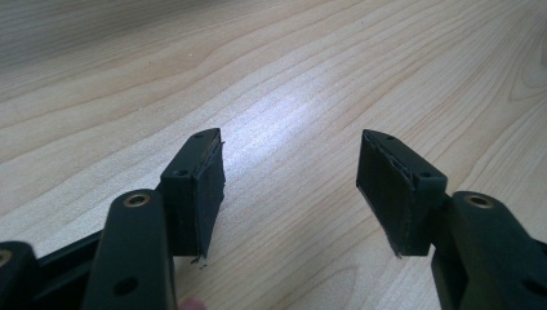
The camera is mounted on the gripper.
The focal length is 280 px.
pixel (x=479, y=67) distance to camera (centimetres) = 20.7
pixel (x=392, y=138) camera depth (centimetres) = 9.6
pixel (x=343, y=136) camera depth (centimetres) = 14.9
farther from lens, pixel (x=467, y=32) or pixel (x=330, y=93) = pixel (x=467, y=32)
camera range to pixel (x=492, y=270) (centimetres) = 5.0
pixel (x=307, y=225) distance from lens (centimetres) = 12.5
distance pixel (x=343, y=136) to pixel (x=479, y=67) (centimetres) = 14.1
